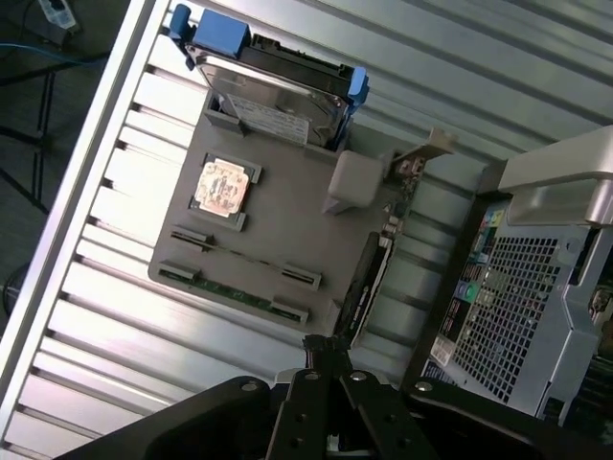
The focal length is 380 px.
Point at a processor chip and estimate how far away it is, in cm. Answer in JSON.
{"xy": [224, 179], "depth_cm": 34.7}
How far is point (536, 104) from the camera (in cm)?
37.5
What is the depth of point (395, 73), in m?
0.374
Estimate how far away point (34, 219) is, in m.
1.213
